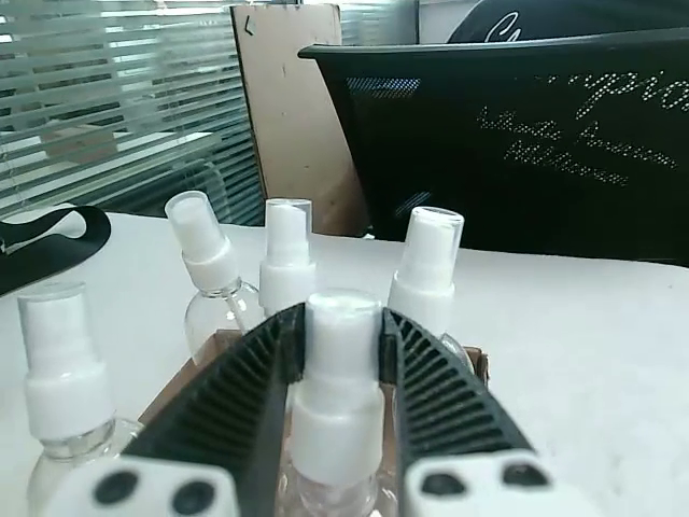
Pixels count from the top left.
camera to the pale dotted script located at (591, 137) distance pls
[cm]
Around 47.8 cm.
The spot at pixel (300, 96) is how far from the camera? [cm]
Around 143.1 cm.
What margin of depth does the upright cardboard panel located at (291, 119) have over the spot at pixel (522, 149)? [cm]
Around 88.0 cm.
